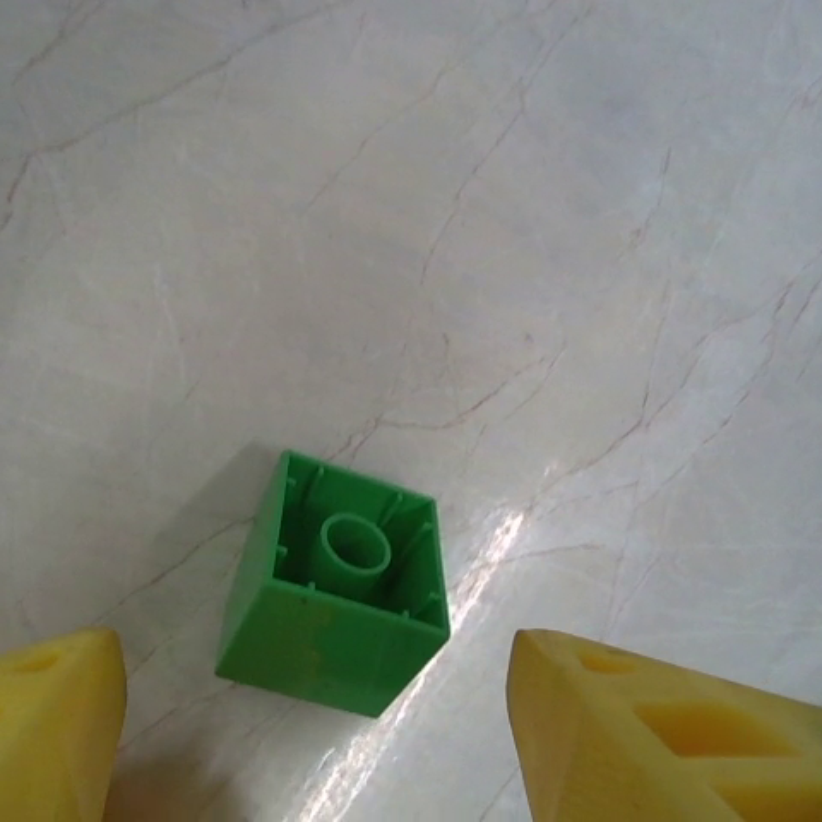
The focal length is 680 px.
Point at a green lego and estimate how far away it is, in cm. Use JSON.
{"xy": [334, 620], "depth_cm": 10.5}
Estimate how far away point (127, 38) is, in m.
0.14
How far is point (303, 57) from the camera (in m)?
0.14
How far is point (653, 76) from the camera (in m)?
0.16
